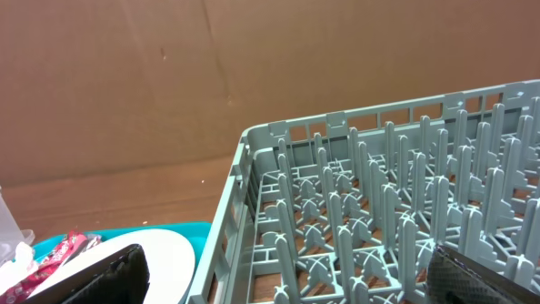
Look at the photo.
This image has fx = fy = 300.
From the fingertips, the distance to the red wrapper comes to 401 mm.
To grasp the grey dish rack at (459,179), the jaws have to slide right.
The remaining forward travel before the fingers are even with the grey dish rack is 229 mm.
